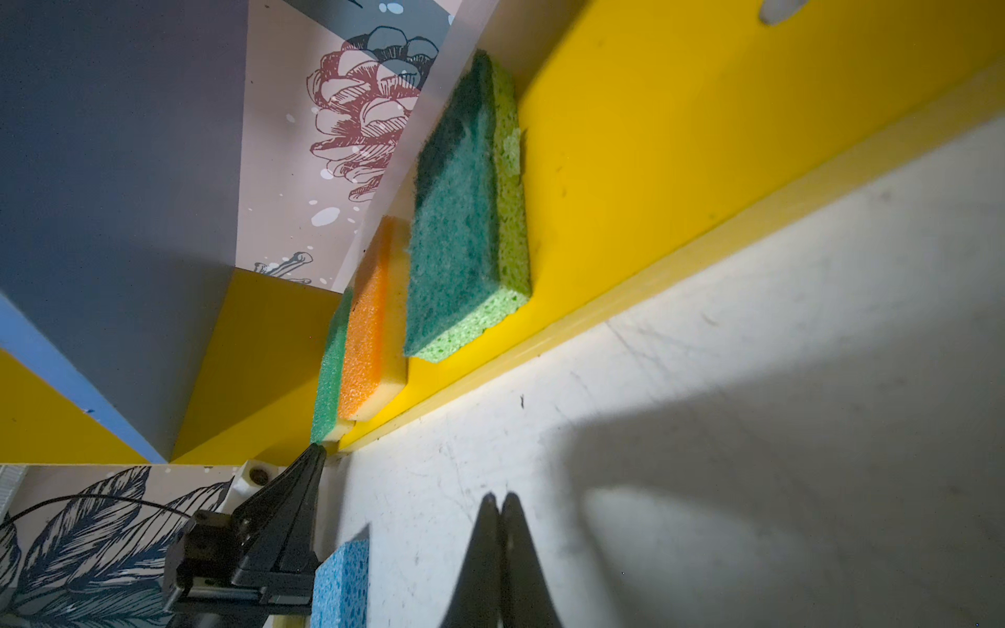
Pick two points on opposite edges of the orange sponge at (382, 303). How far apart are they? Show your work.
Physical size ≈ 12.7 cm
Edges: (369, 419), (393, 218)
Size in the image = √((393 - 369)² + (419 - 218)²) = 202 px
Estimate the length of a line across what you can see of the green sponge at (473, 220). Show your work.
Physical size ≈ 11.7 cm
Edges: (466, 343), (483, 52)
Size in the image = √((483 - 466)² + (343 - 52)²) = 291 px
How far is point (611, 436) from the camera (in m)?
0.095
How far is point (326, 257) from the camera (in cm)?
69.1
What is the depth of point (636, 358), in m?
0.094
